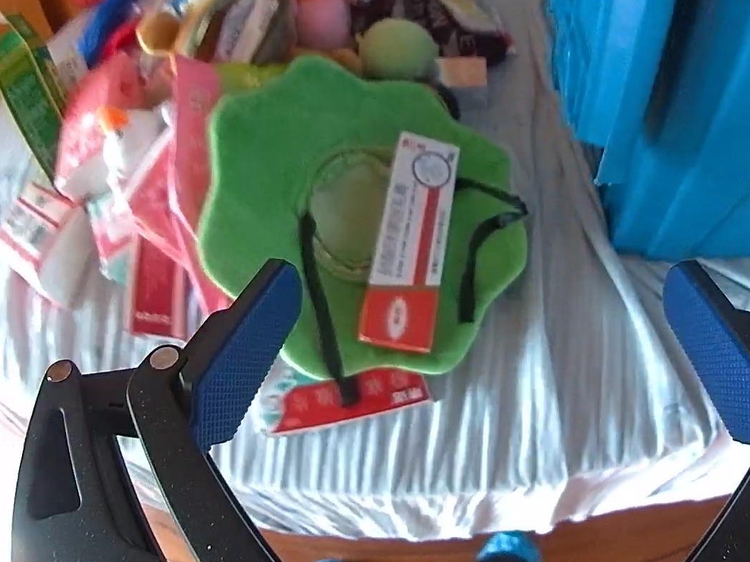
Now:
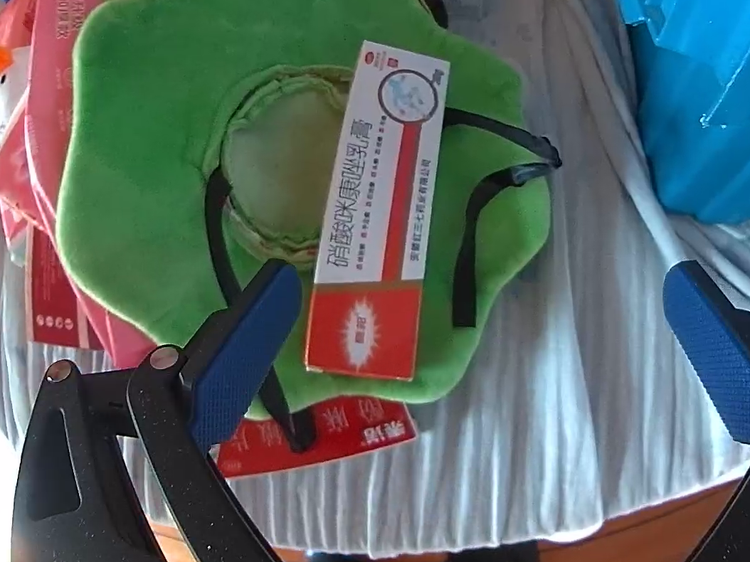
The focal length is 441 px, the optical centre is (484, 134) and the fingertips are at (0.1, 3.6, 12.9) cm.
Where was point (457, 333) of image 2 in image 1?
[461, 326]
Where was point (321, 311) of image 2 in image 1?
[373, 302]
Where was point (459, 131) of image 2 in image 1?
[466, 193]
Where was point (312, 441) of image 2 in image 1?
[355, 401]
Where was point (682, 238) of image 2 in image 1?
[631, 272]
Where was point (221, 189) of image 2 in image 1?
[310, 225]
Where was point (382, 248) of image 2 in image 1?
[414, 264]
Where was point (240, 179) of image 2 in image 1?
[321, 219]
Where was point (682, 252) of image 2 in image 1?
[628, 280]
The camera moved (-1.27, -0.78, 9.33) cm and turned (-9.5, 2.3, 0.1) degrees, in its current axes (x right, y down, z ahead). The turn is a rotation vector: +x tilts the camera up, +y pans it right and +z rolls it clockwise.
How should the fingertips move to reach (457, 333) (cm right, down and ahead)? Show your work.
In image 1: (461, 326)
Lens distortion: significant, but it mostly cancels in the depth
Corrected for the turn = (461, 326) rotated by (9.5, -2.3, -0.1) degrees = (445, 245)
Parallax in y = 245 - 333 = -88 px
Pixels from centre = 245 - 134 = 111 px
Depth = (focal length · move down - pixels from centre · move ahead) / parallax = (441 · (-0.78) - 111 · 9.33) / (-88) = (-343.98 - 1035.63) / (-88) = -1379.61 / (-88) = 15.7 cm
Right of the camera ≈ -1.0 cm
Down from the camera ≈ 7.6 cm
From the fingertips = (right, down, depth) - fingertips = (-1.0, 7.6, 15.7) - (0.1, 3.6, 12.9) = (-1.1, 4.0, 2.8) cm
Is that point where the fingertips would close? no
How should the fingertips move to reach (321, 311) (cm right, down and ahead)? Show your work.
In image 1: (373, 302)
Lens distortion: significant, but it mostly cancels in the depth
Corrected for the turn = (373, 302) rotated by (9.5, -2.3, -0.1) degrees = (360, 224)
Parallax in y = 224 - 311 = -87 px
Pixels from centre = 224 - 134 = 90 px
Depth = (focal length · move down - pixels from centre · move ahead) / parallax = (441 · (-0.78) - 90 · 9.33) / (-87) = (-343.98 - 839.7) / (-87) = -1183.68 / (-87) = 13.6 cm
Right of the camera ≈ -5.6 cm
Down from the camera ≈ 6.1 cm
From the fingertips = (right, down, depth) - fingertips = (-5.6, 6.1, 13.6) - (0.1, 3.6, 12.9) = (-5.7, 2.5, 0.7) cm
Is that point where the fingertips would close? no
